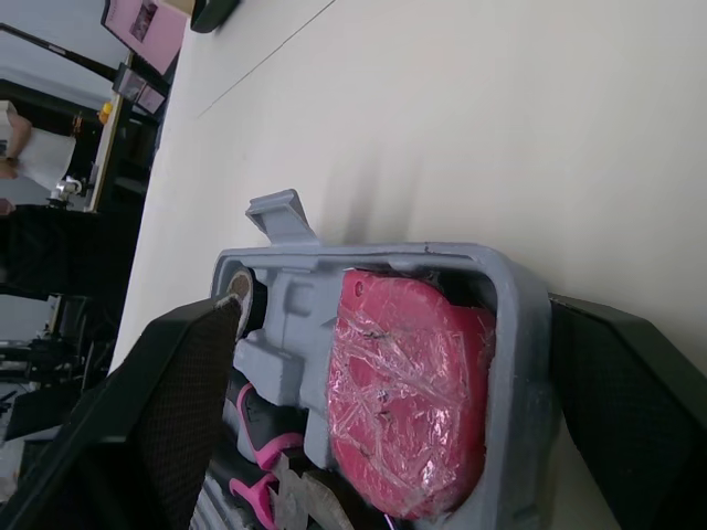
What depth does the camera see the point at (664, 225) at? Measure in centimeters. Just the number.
8
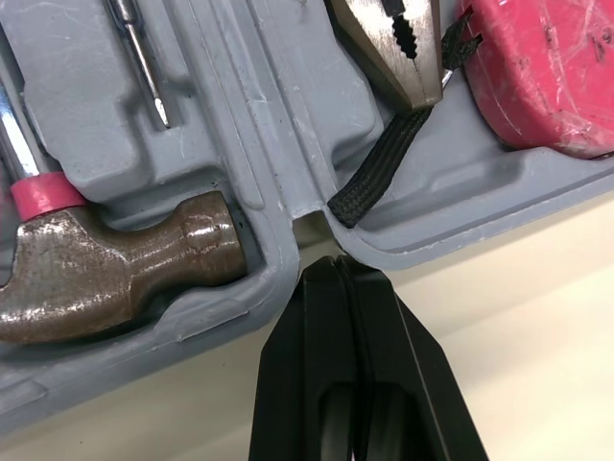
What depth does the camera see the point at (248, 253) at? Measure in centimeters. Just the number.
8
